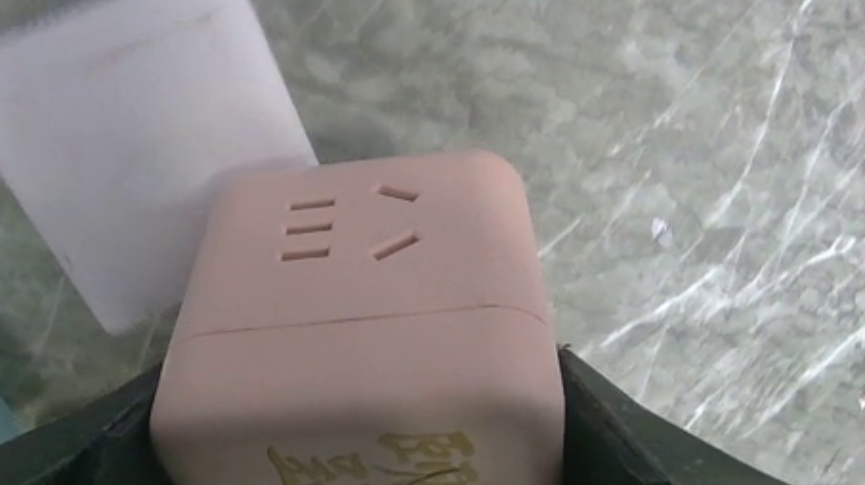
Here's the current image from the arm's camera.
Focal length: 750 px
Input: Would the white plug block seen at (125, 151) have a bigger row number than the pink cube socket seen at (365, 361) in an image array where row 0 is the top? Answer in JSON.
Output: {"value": "no"}
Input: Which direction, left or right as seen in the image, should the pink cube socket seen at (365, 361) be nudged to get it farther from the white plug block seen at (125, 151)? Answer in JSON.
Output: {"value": "right"}
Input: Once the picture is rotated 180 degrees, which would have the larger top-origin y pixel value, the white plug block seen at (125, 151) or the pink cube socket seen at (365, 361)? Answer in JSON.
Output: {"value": "the white plug block"}
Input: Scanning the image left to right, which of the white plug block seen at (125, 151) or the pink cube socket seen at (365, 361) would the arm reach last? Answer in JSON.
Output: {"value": "the pink cube socket"}
